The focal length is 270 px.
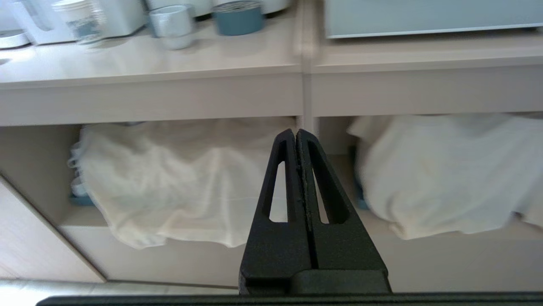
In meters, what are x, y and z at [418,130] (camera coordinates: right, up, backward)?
(0.341, 0.051, -0.636)

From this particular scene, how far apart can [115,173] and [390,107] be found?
791 mm

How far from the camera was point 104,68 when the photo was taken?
54.3 cm

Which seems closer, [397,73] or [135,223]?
[397,73]

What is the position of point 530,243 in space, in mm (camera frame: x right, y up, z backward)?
(676, -237, -710)

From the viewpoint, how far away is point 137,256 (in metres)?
0.959

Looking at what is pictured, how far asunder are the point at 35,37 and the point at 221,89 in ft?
1.990

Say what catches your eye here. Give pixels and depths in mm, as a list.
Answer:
- cup (172, 26): 548 mm

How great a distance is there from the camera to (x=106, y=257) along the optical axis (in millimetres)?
988

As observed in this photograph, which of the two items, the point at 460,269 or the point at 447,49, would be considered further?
the point at 460,269

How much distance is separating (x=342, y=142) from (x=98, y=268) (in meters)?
1.050

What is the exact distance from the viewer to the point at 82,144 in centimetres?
89.8

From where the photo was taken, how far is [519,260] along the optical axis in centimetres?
76.2

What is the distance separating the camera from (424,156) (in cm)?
67.2

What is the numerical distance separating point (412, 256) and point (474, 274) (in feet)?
0.727

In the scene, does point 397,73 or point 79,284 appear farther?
point 79,284

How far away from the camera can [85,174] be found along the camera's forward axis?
2.817ft

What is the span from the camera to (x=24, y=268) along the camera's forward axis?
1.092 metres
